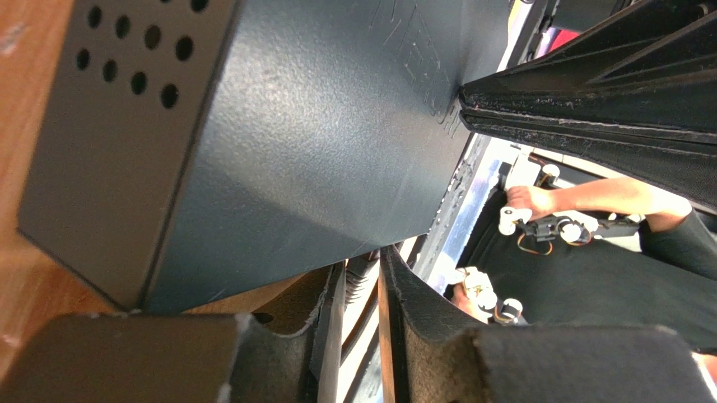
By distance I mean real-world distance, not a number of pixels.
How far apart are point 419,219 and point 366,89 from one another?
99 mm

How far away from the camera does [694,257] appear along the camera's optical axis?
2.706 ft

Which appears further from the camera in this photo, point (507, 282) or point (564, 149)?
point (507, 282)

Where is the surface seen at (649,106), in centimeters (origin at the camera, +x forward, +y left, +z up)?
(9.0, -7.1, 2.5)

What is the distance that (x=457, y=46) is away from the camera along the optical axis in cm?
10.5

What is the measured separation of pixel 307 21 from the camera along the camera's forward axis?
0.044 meters

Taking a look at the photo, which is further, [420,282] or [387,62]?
[420,282]

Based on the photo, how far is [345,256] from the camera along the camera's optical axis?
3.73 inches

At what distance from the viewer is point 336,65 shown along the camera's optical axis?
0.053 meters

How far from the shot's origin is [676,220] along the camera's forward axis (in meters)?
0.839

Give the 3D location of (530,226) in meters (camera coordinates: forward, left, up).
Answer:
(0.904, -0.418, -0.055)

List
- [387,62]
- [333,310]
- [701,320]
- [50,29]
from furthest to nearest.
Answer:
[701,320] → [333,310] → [387,62] → [50,29]

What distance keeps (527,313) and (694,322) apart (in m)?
0.341

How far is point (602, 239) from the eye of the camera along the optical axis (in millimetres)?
913

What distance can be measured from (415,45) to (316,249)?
0.156 feet

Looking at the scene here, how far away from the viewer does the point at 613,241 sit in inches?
35.99

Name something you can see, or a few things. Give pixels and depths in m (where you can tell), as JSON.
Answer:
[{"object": "ribbed grey plug", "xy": [361, 266]}, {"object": "flat matte black box", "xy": [278, 143], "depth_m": 0.049}]

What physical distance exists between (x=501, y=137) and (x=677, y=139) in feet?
0.149
